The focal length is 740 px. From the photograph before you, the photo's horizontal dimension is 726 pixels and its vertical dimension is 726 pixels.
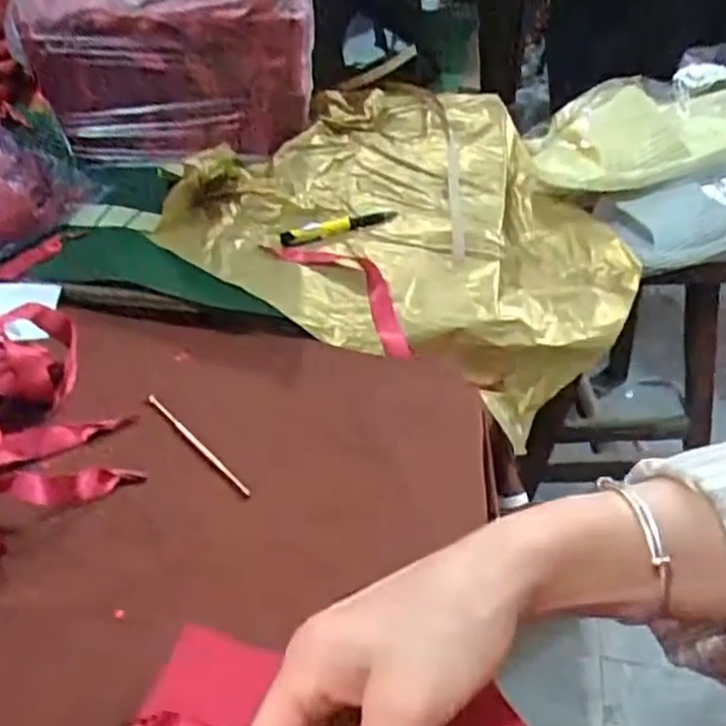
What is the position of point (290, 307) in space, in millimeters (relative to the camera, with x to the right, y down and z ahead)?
(-61, -47, 630)

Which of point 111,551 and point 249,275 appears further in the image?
point 249,275

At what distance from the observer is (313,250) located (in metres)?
0.689

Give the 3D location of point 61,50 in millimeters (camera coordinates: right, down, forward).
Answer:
(-286, -296, 706)

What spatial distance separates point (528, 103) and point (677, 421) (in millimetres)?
2014

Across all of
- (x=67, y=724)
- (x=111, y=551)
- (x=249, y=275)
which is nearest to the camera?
(x=67, y=724)

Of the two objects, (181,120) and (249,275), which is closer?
(249,275)

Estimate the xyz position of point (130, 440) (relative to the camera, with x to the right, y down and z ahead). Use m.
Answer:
(-0.156, 0.052, 0.500)

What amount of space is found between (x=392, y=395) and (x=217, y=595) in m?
0.202

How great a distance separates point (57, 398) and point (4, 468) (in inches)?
2.70

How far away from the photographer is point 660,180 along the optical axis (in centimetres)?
80.9

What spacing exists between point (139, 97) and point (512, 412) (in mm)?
482

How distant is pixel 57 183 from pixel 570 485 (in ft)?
2.468

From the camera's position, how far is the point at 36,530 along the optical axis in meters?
0.440

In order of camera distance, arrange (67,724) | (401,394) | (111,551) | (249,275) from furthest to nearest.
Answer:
(249,275)
(401,394)
(111,551)
(67,724)

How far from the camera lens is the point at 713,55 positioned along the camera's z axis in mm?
935

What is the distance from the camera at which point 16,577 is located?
415 millimetres

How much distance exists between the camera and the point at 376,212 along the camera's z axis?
0.750m

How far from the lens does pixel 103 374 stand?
55.3cm

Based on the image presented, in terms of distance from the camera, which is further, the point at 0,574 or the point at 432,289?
the point at 432,289

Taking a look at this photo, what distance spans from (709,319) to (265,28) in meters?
0.635

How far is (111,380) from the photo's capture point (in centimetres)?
54.9

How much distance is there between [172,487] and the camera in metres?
0.475
